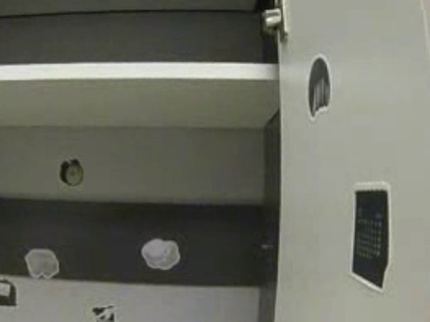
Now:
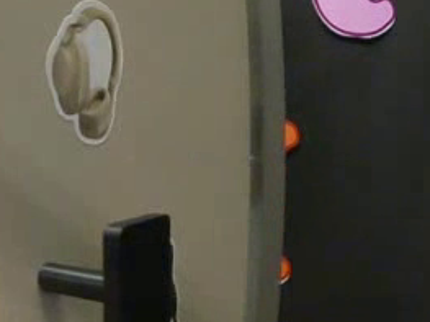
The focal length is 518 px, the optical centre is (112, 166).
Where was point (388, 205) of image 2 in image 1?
hidden
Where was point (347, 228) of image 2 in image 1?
hidden
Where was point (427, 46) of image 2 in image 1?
out of view
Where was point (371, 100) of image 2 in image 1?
hidden
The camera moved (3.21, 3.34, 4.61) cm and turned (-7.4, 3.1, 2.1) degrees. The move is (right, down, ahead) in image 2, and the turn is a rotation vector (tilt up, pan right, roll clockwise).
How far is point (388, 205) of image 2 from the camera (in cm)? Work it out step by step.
In image 1: hidden, so can't triangulate
Depth by eye ≈ 68.1 cm
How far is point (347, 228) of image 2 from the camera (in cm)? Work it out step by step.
In image 1: hidden, so can't triangulate
Depth by eye ≈ 68.6 cm
